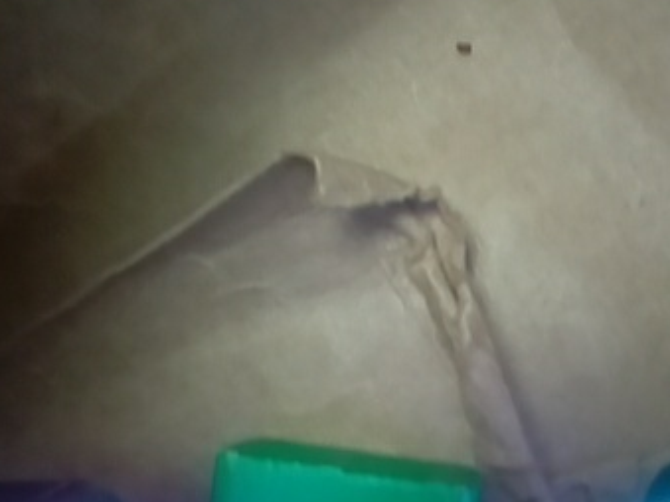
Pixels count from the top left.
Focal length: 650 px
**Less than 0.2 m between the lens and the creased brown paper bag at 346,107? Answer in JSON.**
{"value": true}

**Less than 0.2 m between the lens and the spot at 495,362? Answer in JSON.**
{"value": true}

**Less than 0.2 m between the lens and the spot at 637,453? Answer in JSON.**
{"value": true}

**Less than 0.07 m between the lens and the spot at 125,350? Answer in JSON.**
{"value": false}

